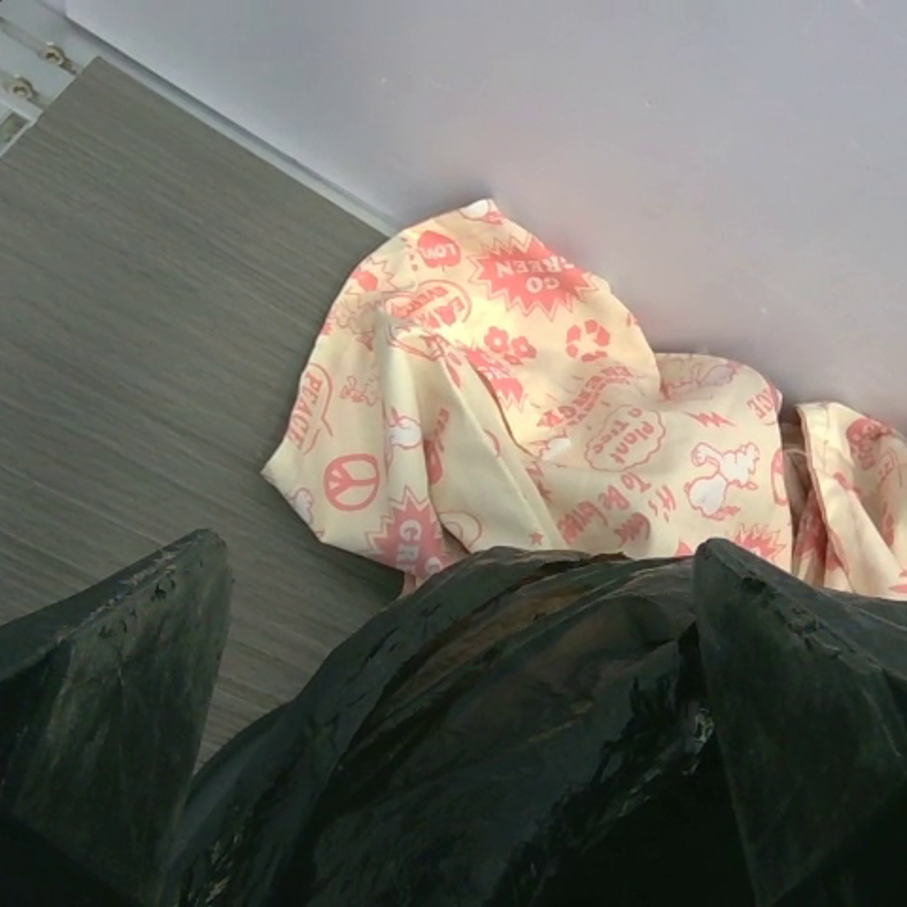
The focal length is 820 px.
Operator question: is the cream-and-pink cloth at (497,426) to the gripper's left in this view?
No

Determine the axial distance between the fingertips and the cream-and-pink cloth at (497,426). A rough figure will do.
About 0.18 metres

